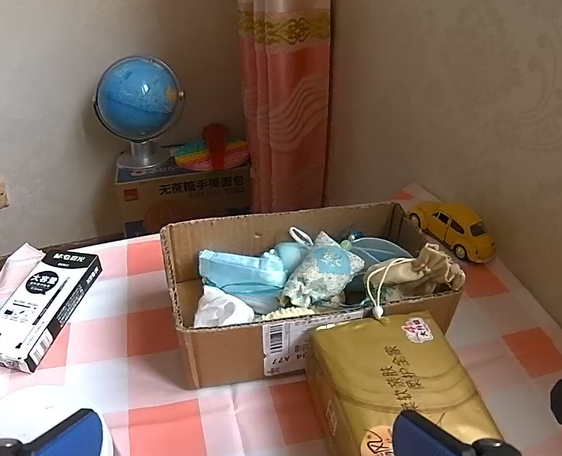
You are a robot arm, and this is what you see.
**Question:** Would the yellow toy car at (452, 229) be more than 100 cm from the camera in this shot? True or false?
**Answer:** false

**Question:** which is nearer, the globe at (139, 108) or the surface at (208, 294)
**Answer:** the surface at (208, 294)

**Question:** Going by depth from the camera, is the gold tissue pack at (401, 390) the nearer one relative to the open cardboard box at (228, 351)? True or false?
**Answer:** true

